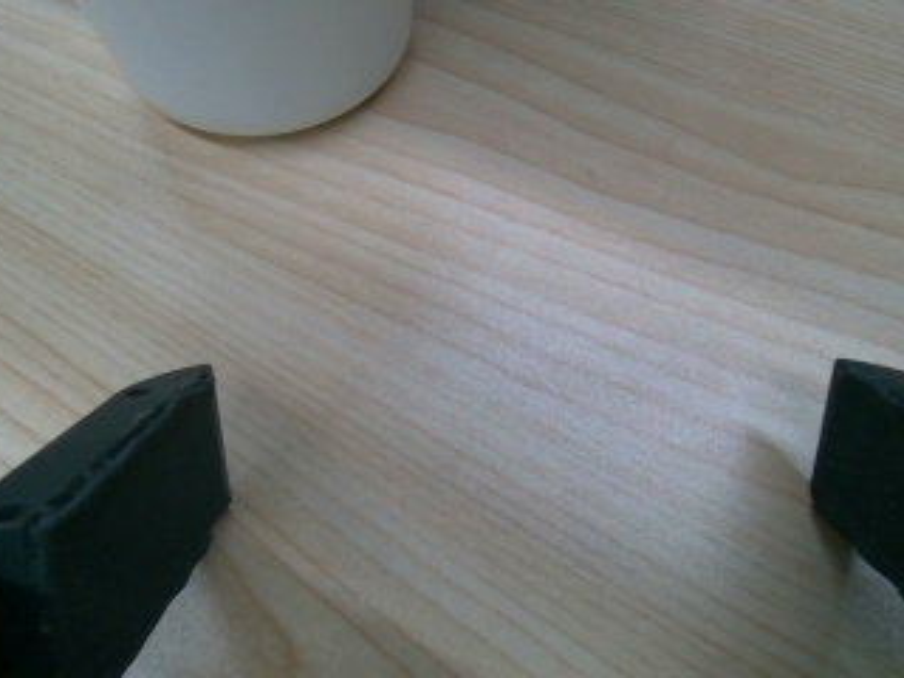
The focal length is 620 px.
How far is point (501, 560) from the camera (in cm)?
9.4
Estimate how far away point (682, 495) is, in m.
0.098
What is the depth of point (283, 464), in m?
0.100
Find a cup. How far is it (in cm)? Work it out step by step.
Pixel: (252, 66)
Endpoints: (122, 67), (394, 67)
Size in the image = 394 − 122 = 272 px
Actual size ≈ 5.4 cm
Depth = focal length × actual size ÷ size in the image = 620 × 5.4 ÷ 272 = 12.3 cm
